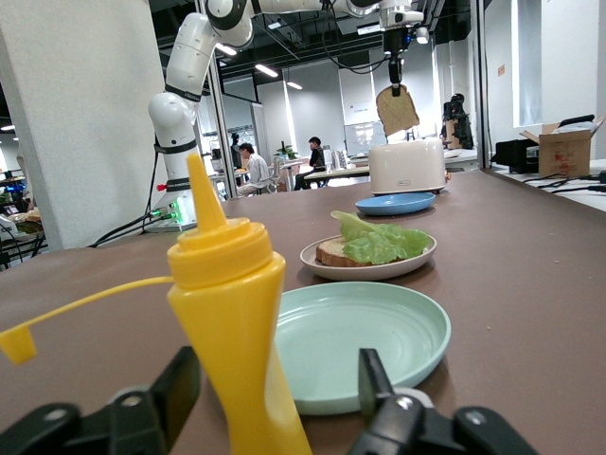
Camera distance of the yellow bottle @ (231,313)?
12.5 cm.
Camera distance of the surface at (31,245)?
148.1 cm.
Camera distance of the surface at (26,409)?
29.6 cm.
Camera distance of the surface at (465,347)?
29.7 cm.
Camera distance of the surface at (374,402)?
11.6 cm.
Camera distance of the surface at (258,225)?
13.7 cm.
